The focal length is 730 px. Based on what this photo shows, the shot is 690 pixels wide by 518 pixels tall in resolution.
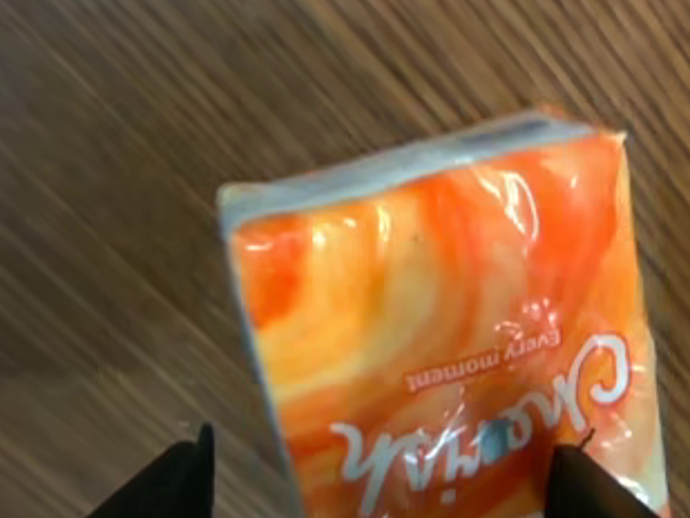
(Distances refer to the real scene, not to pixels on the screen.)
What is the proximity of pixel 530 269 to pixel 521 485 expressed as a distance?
29 millimetres

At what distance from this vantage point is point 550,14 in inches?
4.21

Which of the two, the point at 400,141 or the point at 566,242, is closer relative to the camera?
the point at 566,242

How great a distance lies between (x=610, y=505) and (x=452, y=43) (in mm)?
67

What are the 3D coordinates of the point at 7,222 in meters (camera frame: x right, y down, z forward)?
(-0.049, -0.005, 0.107)

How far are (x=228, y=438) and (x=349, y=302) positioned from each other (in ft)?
0.154

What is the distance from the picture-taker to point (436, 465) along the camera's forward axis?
91mm

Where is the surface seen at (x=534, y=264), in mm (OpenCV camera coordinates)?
(23, 1, 88)

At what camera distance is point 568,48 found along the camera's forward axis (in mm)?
109

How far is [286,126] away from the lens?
107 millimetres

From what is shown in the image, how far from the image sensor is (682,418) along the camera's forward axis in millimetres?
128

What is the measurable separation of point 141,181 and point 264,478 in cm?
5.2

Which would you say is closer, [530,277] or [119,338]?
[530,277]

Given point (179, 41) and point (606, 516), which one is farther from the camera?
point (179, 41)

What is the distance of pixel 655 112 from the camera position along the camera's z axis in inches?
4.44

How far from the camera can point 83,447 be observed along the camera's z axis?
0.117 m

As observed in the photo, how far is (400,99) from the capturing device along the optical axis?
0.108m

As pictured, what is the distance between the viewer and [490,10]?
106mm

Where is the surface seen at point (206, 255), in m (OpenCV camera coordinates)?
(-0.021, -0.001, 0.111)
